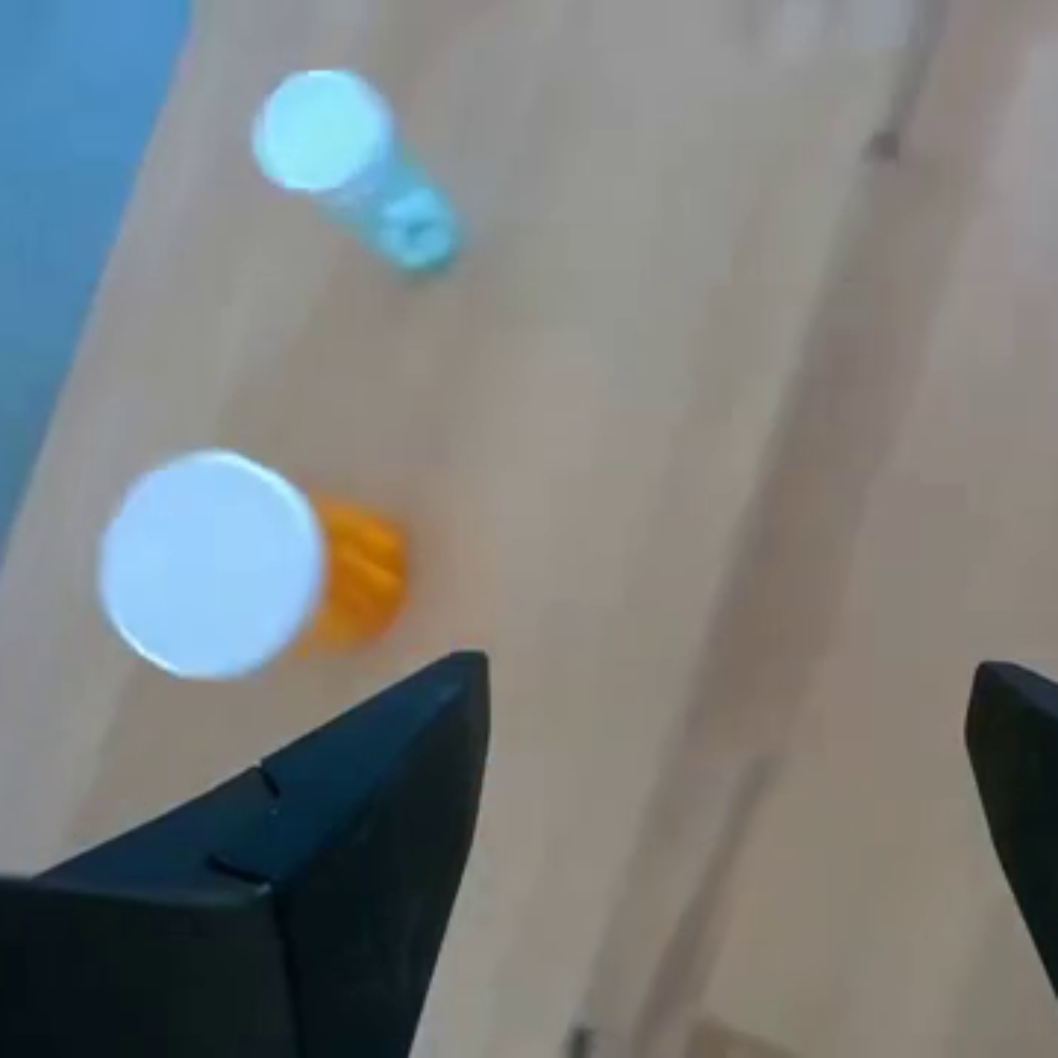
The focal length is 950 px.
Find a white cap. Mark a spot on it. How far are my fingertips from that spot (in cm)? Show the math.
Where the fingertips would meet: pixel (734, 704), depth ≈ 11.0 cm
White cap: pixel (210, 577), depth ≈ 19.2 cm
Forward = object depth - fingertip depth = 19.2 - 11.0 = 8.2 cm
Right of the fingertips ≈ -9.8 cm
Down from the fingertips ≈ -1.1 cm
Total distance = √(forward² + right² + down²) = √(8.2² + (-9.8)² + (-1.1)²) = 12.8 cm
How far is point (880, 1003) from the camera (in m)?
0.375
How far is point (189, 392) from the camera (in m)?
0.264
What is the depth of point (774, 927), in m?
0.381
